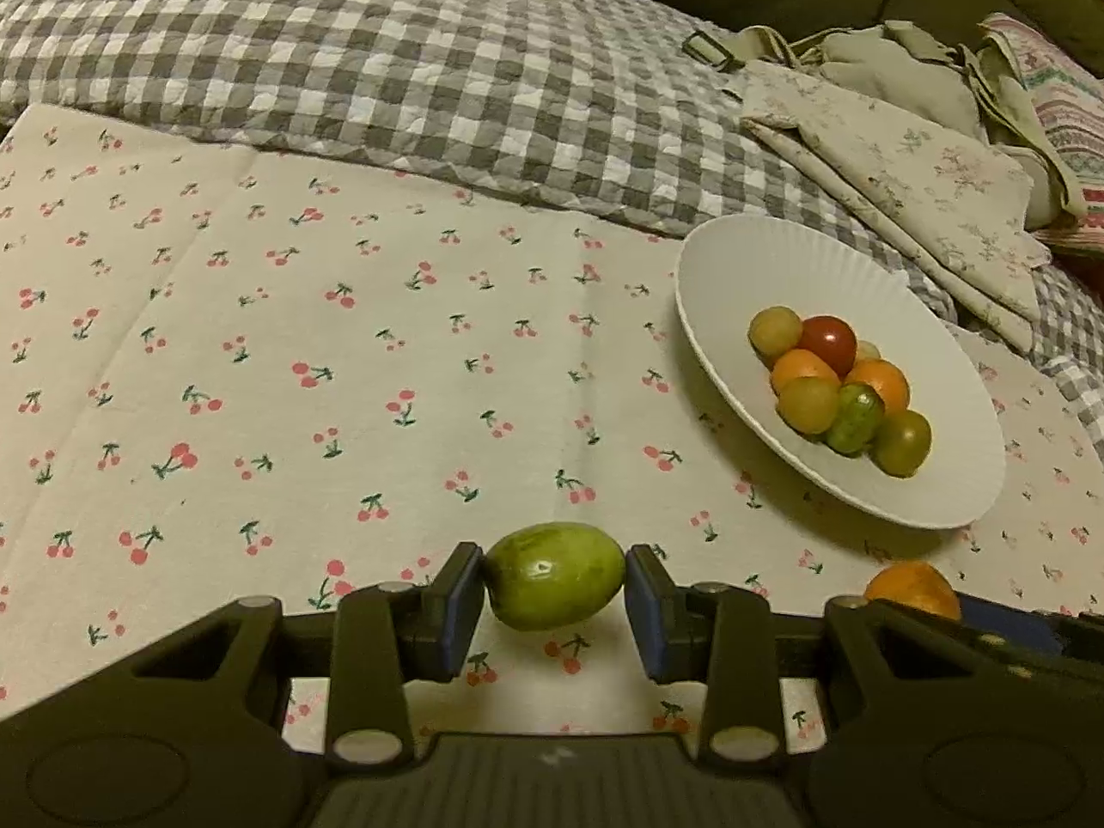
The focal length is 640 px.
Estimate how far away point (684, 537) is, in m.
0.249
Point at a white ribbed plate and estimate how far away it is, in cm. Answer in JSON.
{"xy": [742, 263], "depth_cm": 34.0}
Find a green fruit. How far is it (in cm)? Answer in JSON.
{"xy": [556, 573], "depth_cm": 14.5}
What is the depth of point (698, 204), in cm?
36.9
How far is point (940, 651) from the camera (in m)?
0.074
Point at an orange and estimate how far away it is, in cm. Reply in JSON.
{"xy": [881, 375], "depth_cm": 29.4}
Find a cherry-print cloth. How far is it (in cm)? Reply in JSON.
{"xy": [174, 379], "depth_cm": 22.6}
